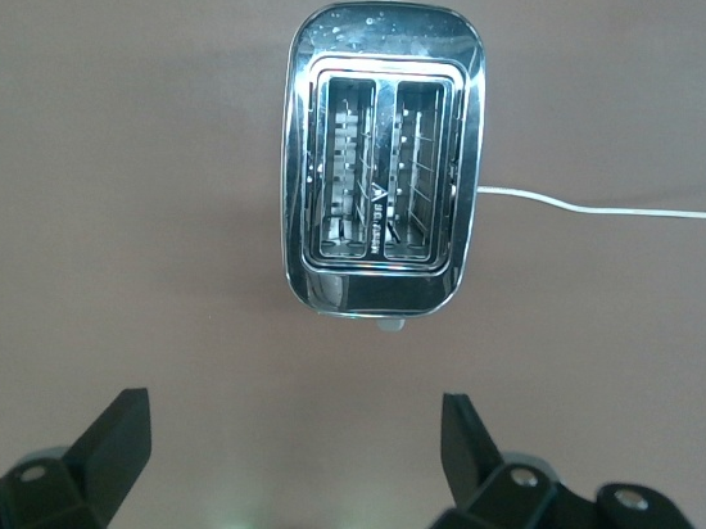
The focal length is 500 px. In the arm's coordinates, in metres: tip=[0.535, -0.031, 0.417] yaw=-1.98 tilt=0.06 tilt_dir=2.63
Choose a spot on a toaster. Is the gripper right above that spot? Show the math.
Toaster: at (381, 209)
Going straight down, the gripper lands at: (318, 243)
Error right in the image ≈ 0.051 m
Error up in the image ≈ 0.028 m
Image right, in the arm's axes = (cos(yaw), sin(yaw)) = (cos(-1.98), sin(-1.98)) = (-0.398, -0.917)
Image up, in the arm's axes = (-sin(yaw), cos(yaw)) = (0.917, -0.398)
Move = error right × image right + error up × image up = 0.051 × (-0.398, -0.917) + 0.028 × (0.917, -0.398) = (0.005, -0.058) m
Target = tip + move = (0.535, -0.031) + (0.005, -0.058) = (0.540, -0.089) m
Length of the move = √(0.005² + (-0.058)²) = 0.058 m
Lined up (within 0.02 m)? 0.058 ≥ 0.02, so no
